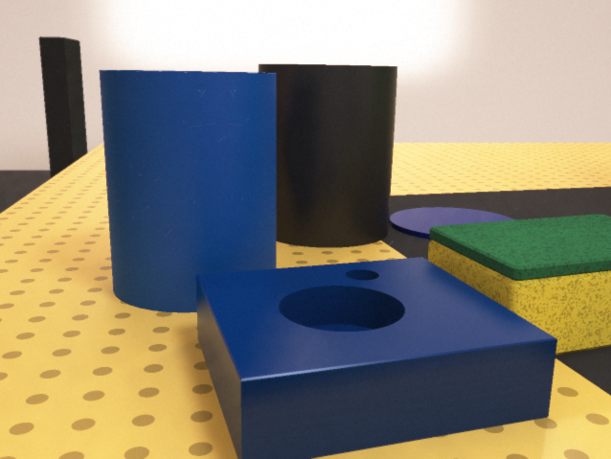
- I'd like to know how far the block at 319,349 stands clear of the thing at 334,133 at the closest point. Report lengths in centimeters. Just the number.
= 11.9
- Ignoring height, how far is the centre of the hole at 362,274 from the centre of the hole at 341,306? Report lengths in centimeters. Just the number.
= 3.9
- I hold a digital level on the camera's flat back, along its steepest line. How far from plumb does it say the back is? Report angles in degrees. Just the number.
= 14
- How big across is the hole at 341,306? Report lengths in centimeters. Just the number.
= 4.6
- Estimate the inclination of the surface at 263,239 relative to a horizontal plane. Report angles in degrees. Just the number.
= 90
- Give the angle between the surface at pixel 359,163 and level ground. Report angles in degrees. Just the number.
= 89
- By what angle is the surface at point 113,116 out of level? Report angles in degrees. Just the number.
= 90
